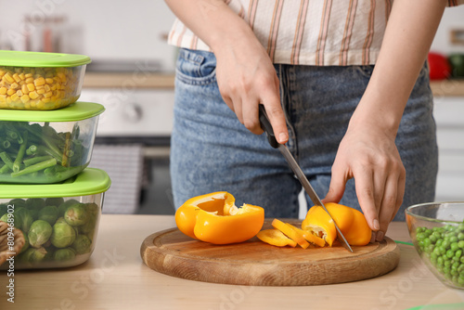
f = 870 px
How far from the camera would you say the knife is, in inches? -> Its depth is about 40.3 inches.
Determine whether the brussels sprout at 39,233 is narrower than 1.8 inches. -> yes
